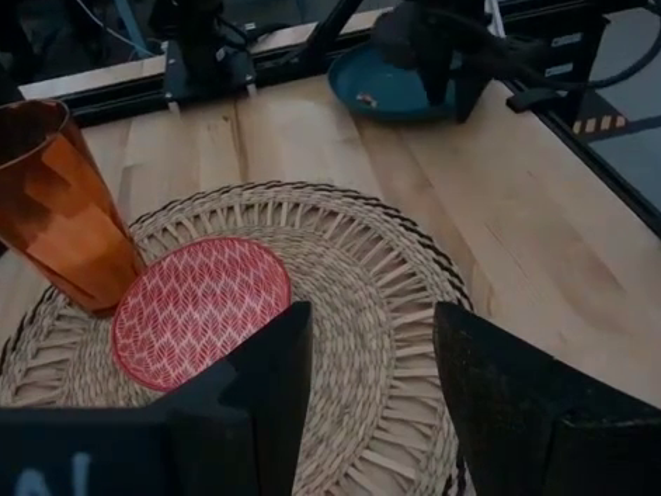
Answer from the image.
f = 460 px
Right now, the placemat at 369,269 is 0.27 m from the gripper tips.
